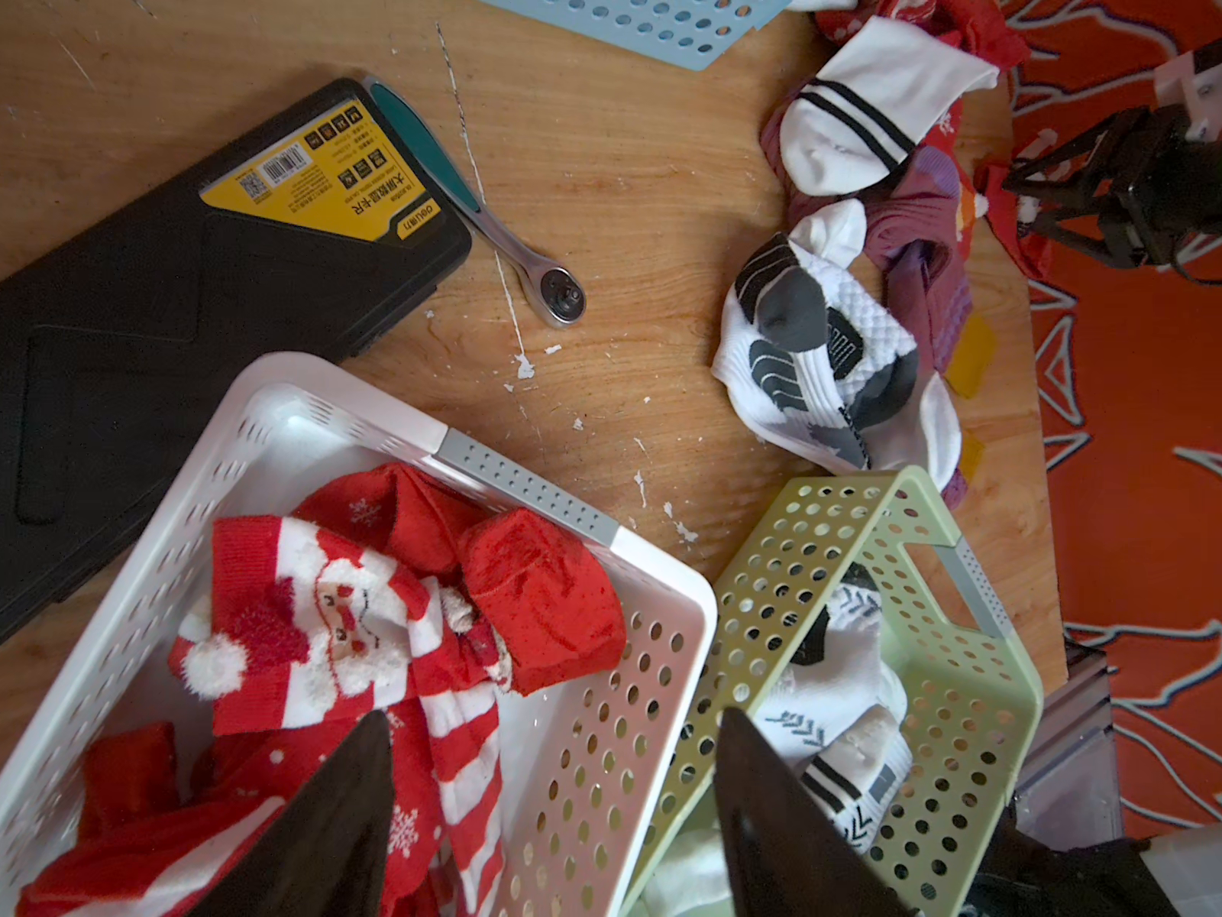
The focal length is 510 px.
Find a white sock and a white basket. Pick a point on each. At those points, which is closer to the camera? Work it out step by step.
White sock: at (855, 125), depth ≈ 33.0 cm
White basket: at (574, 785), depth ≈ 24.8 cm
Compare the depths: 24.8 < 33.0
Closer: white basket
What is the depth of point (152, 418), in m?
0.196
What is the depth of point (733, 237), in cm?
34.9
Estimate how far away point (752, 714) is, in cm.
23.7
